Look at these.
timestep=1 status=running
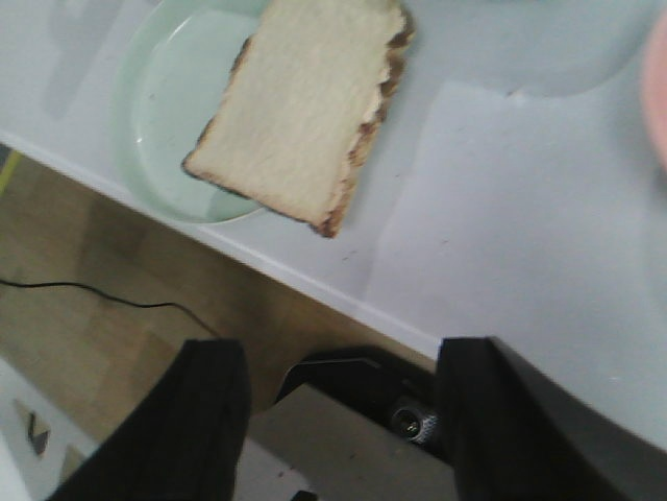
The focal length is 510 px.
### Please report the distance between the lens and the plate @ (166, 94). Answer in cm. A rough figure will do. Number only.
37

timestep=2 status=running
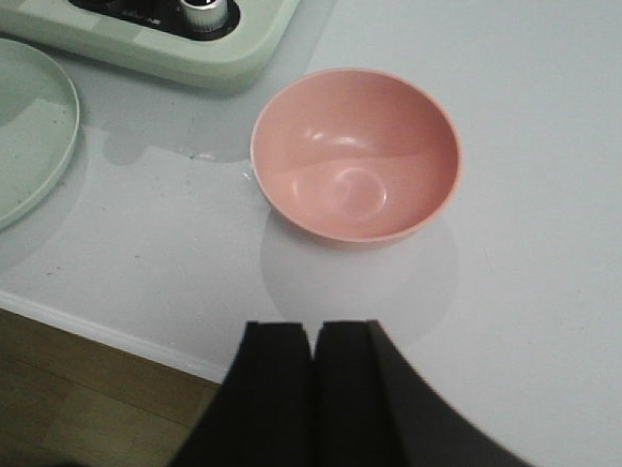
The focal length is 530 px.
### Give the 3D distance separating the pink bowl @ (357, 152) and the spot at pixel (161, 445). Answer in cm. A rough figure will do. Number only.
83

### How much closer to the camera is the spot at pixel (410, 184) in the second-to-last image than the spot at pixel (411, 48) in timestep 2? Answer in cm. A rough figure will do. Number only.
17

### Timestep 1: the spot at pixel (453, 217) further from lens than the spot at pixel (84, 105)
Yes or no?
no

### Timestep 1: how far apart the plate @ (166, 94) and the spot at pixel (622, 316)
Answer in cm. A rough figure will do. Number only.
32

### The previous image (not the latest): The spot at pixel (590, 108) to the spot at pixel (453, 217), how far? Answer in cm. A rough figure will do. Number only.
8

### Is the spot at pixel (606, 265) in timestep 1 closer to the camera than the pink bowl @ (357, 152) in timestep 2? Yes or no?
yes

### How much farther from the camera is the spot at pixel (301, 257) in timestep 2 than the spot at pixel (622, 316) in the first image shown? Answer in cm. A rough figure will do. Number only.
13

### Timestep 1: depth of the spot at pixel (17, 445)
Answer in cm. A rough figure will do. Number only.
44

